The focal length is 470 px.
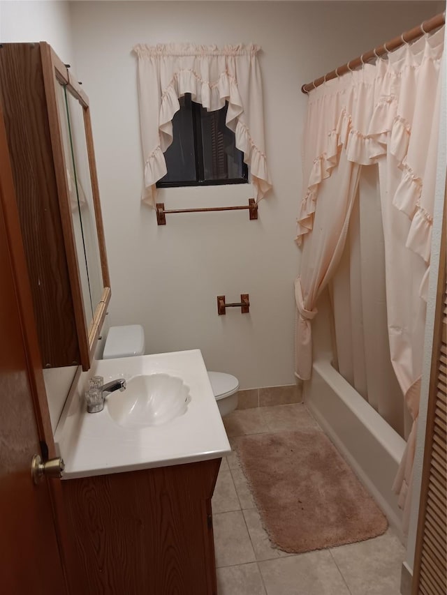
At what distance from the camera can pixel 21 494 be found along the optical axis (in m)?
0.90

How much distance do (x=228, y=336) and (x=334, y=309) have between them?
0.72 metres

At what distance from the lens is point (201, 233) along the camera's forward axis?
2.93 m

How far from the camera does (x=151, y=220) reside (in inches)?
112

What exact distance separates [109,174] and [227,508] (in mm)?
1953

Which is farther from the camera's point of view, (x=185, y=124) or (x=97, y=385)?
(x=185, y=124)

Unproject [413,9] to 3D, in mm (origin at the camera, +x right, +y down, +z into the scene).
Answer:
(1140, -1728, 2807)

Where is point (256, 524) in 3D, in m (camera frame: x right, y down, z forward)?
(0.16, 1.07, 2.22)

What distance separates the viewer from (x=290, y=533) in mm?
2139

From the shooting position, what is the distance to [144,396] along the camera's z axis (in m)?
1.93

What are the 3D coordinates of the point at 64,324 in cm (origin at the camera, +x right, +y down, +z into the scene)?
(-45, 7, 132)

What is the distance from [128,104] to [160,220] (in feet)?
2.23

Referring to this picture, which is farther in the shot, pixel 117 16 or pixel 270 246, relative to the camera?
pixel 270 246

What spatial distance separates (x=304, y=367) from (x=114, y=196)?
1632 millimetres

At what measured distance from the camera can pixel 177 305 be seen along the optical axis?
9.89ft

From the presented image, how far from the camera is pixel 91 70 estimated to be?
8.57 ft

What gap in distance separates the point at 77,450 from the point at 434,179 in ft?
4.90

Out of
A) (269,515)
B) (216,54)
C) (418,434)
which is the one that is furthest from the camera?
(216,54)

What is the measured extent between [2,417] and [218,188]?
2.26 meters

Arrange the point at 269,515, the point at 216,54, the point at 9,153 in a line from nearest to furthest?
the point at 9,153, the point at 269,515, the point at 216,54

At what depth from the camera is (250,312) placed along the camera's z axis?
10.2 ft

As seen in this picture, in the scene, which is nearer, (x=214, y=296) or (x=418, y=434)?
(x=418, y=434)

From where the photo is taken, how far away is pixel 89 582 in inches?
56.9
